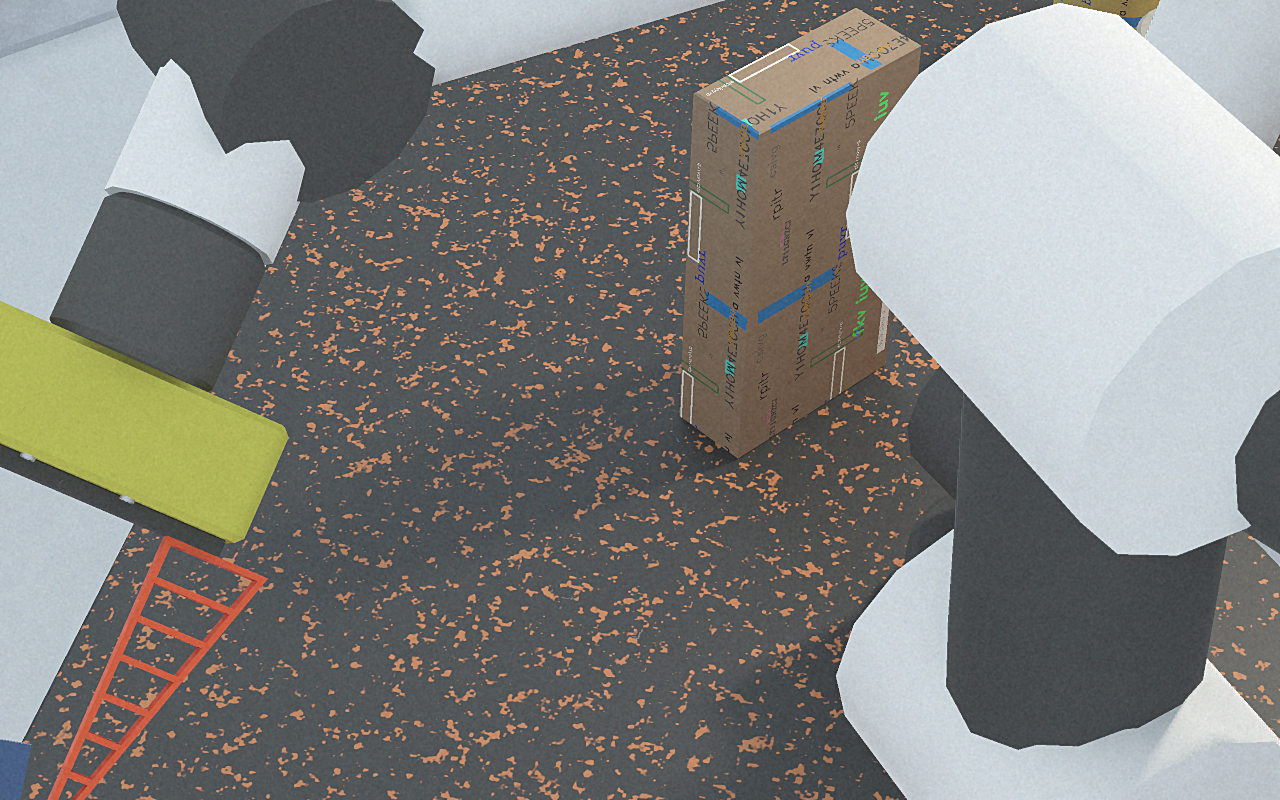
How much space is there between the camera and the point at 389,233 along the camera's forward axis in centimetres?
129.3

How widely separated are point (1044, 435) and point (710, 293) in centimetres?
45.9

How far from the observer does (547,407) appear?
3.938ft

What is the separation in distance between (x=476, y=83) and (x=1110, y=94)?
2.379ft

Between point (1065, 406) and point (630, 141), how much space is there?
70.5 cm

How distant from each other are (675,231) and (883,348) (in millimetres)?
140

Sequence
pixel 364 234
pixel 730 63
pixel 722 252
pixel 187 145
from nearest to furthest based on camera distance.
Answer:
pixel 187 145, pixel 722 252, pixel 364 234, pixel 730 63

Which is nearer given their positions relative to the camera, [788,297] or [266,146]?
[266,146]

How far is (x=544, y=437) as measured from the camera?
1.185m

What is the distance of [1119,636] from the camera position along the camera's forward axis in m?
0.774

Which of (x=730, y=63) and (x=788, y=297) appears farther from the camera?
(x=730, y=63)

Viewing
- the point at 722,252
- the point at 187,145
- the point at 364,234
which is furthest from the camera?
the point at 364,234

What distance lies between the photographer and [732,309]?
3.694 ft

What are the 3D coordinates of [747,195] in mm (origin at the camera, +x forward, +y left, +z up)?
(1080, -45, 85)

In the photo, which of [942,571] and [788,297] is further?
[788,297]

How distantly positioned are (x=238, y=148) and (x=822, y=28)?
0.355 meters

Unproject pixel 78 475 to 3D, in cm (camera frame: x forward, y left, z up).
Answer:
(82.9, 17.9, -2.4)

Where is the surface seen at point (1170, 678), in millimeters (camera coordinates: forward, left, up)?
(799, -163, -86)

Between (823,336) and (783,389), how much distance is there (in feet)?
0.098

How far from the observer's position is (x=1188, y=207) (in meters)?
0.667

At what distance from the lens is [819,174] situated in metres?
1.102

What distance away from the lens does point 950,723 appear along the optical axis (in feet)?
2.754

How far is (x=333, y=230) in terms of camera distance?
129.4cm
